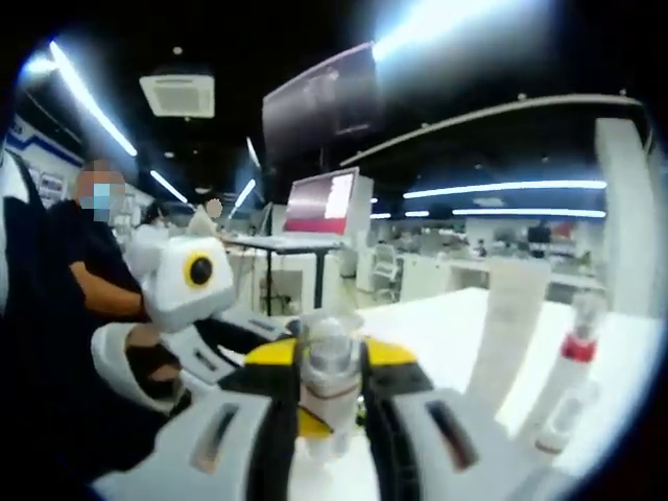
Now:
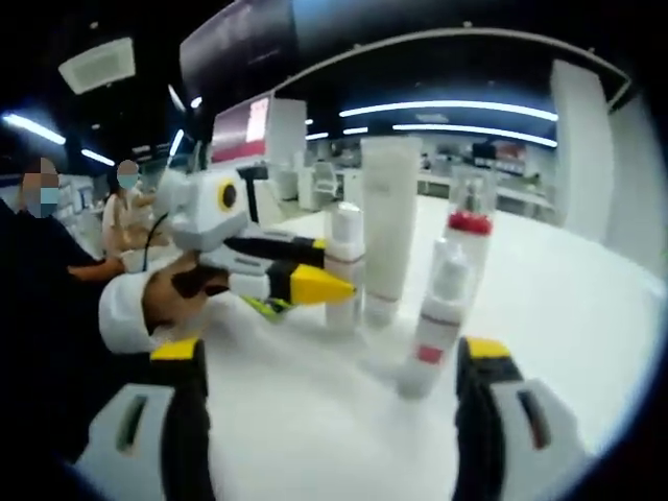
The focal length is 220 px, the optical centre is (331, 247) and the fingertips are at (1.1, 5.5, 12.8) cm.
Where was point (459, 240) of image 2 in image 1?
[570, 368]
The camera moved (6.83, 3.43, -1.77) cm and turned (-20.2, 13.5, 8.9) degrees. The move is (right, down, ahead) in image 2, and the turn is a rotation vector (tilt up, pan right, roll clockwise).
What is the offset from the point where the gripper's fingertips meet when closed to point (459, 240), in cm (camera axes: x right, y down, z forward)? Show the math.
In image 1: (570, 368)
Lens distortion: too large to triangulate
Estimated depth ~ 14.2 cm
Right of the camera ~ 9.4 cm
Down from the camera ~ -0.5 cm
Offset = (right, down, depth) - fingertips = (9.4, -0.5, 14.2) - (1.1, 5.5, 12.8) = (8.3, -6.0, 1.4) cm
Between the fingers? no
